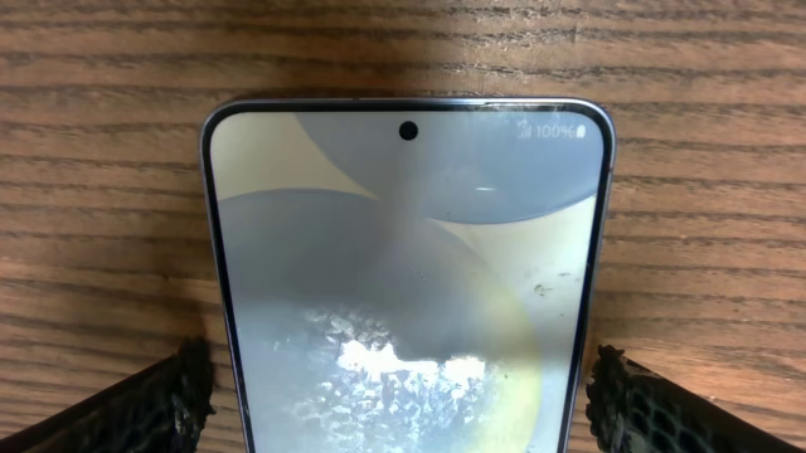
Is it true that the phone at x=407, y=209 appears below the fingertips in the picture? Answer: Nope
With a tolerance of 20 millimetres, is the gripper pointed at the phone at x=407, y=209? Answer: Nope
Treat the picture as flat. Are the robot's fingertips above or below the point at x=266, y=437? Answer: Above
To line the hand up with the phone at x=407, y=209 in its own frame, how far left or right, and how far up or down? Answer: 0.2 centimetres to the right / 3.8 centimetres up
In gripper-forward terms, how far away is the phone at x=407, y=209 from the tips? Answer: 0.7 centimetres
